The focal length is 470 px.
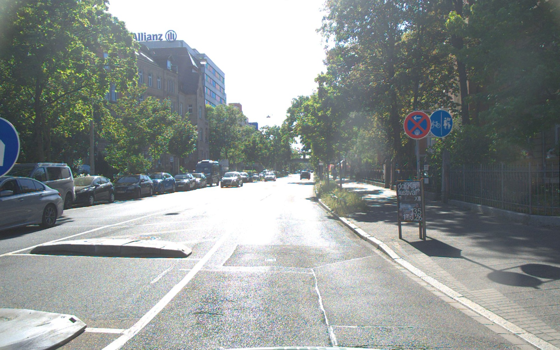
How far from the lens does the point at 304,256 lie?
345 inches

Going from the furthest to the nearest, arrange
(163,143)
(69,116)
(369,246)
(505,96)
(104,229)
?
(163,143) > (69,116) > (505,96) > (104,229) > (369,246)

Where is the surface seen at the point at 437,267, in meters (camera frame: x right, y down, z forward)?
(2.51, 1.50, 7.75)

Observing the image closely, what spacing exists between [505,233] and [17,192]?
1161 centimetres

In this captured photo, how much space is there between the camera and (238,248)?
31.6ft

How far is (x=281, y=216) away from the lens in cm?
1635

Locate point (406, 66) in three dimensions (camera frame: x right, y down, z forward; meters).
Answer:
(5.84, -4.86, 22.63)

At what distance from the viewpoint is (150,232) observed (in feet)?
38.5

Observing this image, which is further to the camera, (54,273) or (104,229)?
(104,229)

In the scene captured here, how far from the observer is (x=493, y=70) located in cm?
1556

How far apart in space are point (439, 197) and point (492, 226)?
9124mm

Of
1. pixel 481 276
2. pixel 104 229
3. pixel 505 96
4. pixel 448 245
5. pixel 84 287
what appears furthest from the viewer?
pixel 505 96

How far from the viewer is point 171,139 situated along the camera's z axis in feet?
156

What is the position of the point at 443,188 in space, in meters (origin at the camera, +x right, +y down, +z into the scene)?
(6.28, 0.62, 18.58)

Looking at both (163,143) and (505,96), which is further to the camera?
(163,143)

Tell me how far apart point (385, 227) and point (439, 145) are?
14.9 m

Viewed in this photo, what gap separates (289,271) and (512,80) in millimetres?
10220

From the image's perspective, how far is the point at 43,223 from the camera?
13.1 meters

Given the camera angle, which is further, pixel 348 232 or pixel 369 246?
pixel 348 232

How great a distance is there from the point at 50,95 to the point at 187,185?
47.6 ft

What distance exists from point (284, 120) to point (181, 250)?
2507 inches

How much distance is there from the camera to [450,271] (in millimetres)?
7373

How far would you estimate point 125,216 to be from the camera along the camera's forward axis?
1624 cm
